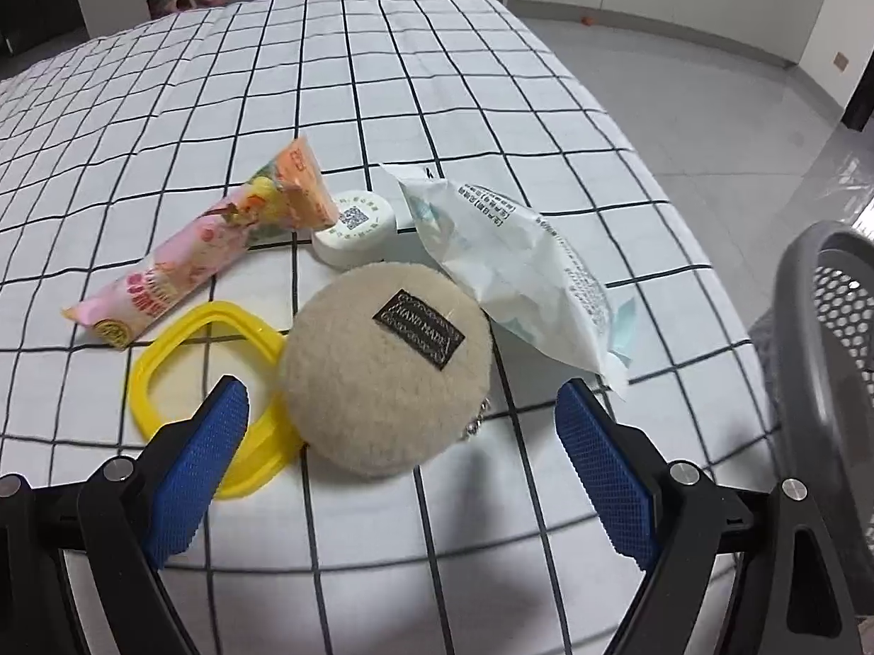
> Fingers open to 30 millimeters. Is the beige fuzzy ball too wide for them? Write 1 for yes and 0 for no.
1
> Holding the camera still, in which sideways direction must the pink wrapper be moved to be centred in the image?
right
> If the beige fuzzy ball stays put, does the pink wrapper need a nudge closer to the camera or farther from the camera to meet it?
closer
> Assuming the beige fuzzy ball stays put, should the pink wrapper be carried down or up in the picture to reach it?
down
